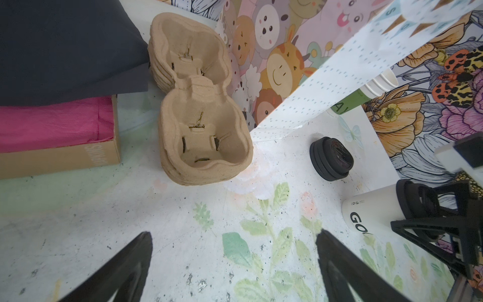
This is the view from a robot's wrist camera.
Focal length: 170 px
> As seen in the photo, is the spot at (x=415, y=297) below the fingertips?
Yes
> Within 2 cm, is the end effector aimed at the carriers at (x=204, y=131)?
No
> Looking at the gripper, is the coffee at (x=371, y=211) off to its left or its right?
Right
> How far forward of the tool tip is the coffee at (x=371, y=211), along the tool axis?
0.155 m
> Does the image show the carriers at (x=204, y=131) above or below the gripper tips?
Above
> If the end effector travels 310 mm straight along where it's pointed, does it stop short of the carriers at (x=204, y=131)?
No
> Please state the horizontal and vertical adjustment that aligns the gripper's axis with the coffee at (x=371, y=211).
Right 0.244 m / down 0.146 m
